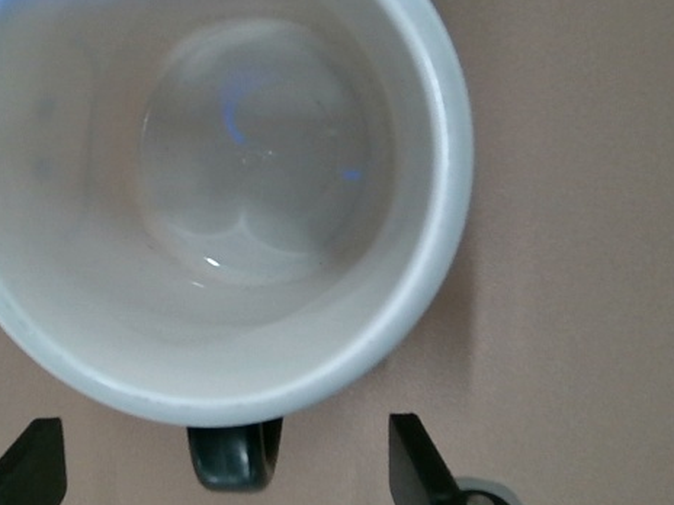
Q: Work out how far the cup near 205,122 is from the camera's viewpoint. Round it.
A: Around 0.18 meters
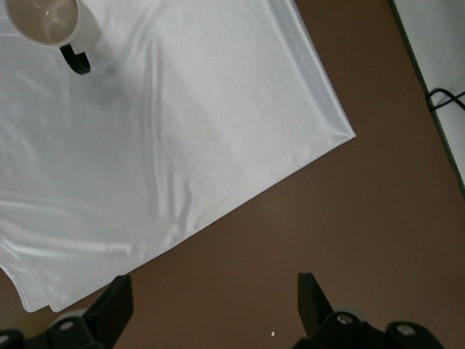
Q: Work out how far the cloth near 205,101 is from the camera's viewpoint. Round it.
A: Around 0.51 meters
